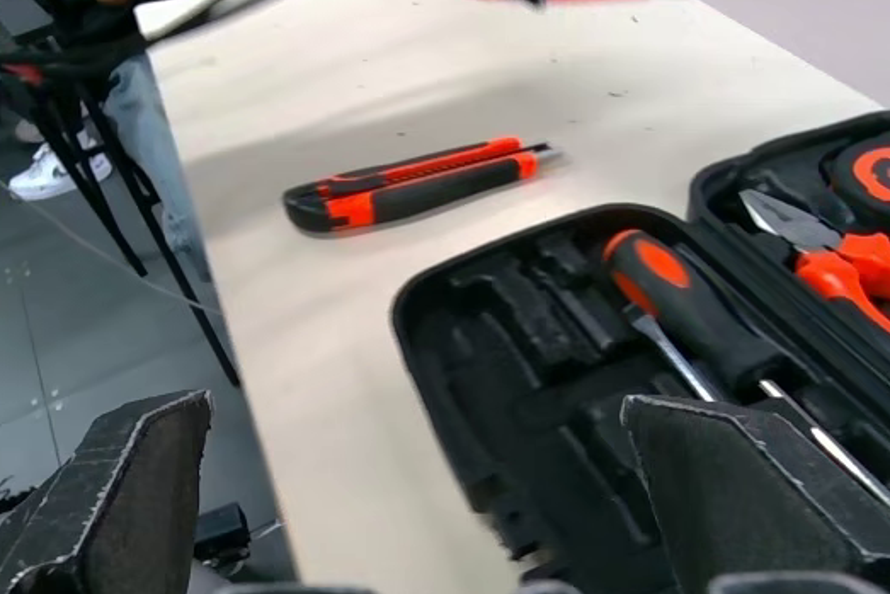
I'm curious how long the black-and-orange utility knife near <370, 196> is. 15.3 centimetres
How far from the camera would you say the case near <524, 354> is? 27.6 centimetres
